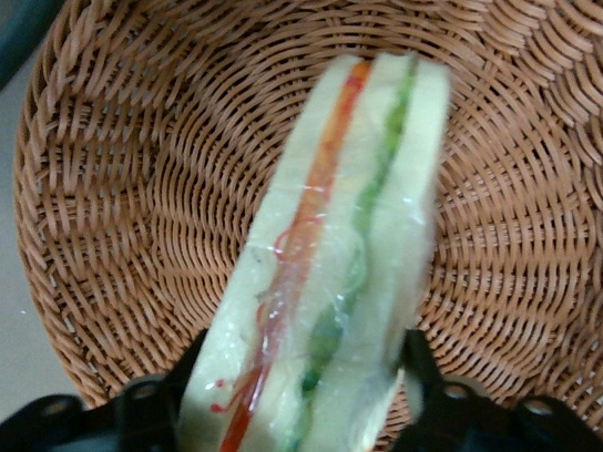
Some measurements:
- Say whether the round brown wicker basket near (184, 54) is less than 230 mm from the pincer tips. Format: JSON
- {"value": true}
